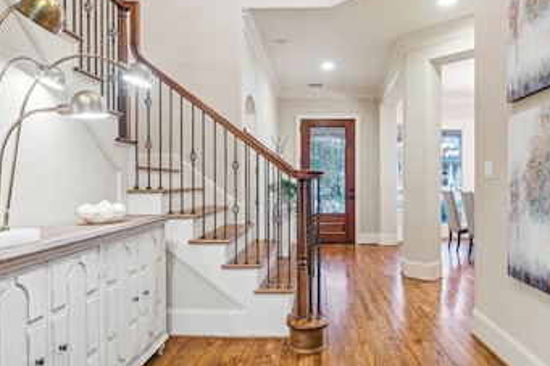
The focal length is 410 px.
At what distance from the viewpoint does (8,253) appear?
4.78 feet

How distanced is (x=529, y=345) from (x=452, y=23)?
3426mm

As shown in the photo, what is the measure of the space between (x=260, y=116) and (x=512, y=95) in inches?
144

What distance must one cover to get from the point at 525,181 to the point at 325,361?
1622mm

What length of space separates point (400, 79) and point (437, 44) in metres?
0.90

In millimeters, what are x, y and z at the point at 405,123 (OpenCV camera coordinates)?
(1645, -741, 4995)

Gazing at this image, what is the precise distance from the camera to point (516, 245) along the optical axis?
225 centimetres

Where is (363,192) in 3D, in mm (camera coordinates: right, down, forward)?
(1681, 178, 7517)

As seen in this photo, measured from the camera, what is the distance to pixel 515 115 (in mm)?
2323

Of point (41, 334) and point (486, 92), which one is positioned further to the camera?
point (486, 92)

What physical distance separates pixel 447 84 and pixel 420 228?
3708 mm

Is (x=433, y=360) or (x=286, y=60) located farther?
(x=286, y=60)

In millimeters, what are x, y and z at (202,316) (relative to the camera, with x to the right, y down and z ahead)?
(-517, 989, 3098)

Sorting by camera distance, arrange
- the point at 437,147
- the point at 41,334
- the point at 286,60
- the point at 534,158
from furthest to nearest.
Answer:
the point at 286,60 > the point at 437,147 > the point at 534,158 > the point at 41,334

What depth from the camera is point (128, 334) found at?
2.34m

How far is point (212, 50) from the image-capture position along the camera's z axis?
4.49 metres

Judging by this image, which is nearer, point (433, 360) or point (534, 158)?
point (534, 158)

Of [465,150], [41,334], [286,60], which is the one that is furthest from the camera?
[465,150]

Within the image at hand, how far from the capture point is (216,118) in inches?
130

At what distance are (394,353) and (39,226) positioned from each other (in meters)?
2.27

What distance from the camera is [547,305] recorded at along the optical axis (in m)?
2.03

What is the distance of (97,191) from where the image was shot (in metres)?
2.91

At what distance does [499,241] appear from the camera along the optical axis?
8.51 ft
